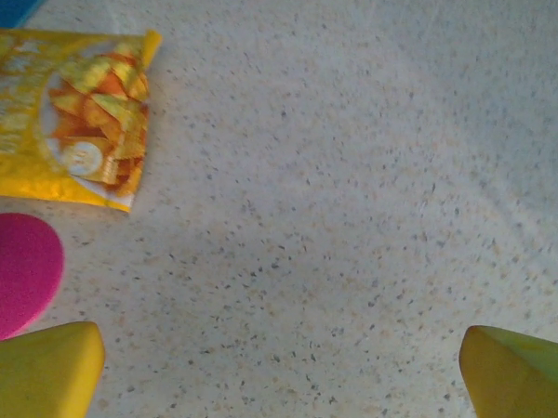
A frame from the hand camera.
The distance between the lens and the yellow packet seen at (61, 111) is 20.8 cm.
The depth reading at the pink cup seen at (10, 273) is 18.5 cm.
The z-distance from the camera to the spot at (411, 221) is 21.1 cm.
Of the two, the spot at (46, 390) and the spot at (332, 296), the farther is the spot at (332, 296).
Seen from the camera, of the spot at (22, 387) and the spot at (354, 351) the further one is the spot at (354, 351).
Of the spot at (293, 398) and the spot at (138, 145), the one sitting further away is the spot at (138, 145).
